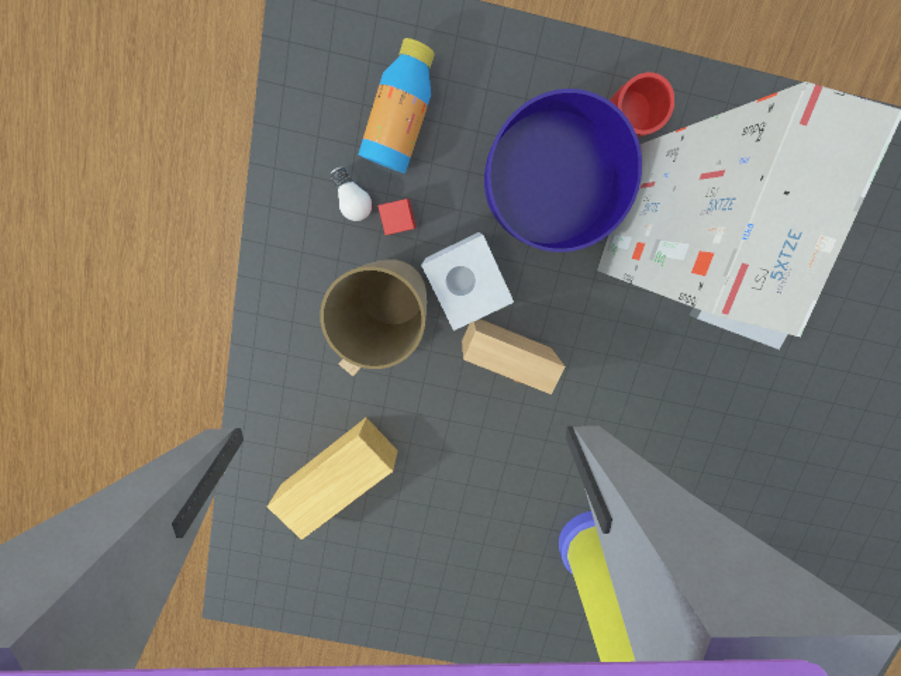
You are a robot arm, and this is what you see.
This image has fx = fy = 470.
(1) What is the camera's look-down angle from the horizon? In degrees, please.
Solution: 75
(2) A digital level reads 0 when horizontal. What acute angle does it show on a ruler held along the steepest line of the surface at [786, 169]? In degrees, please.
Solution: 0
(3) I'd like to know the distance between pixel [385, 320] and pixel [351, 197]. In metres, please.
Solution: 0.133
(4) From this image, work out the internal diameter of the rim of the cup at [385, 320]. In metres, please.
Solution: 0.080
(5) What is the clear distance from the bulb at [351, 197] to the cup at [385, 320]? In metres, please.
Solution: 0.044
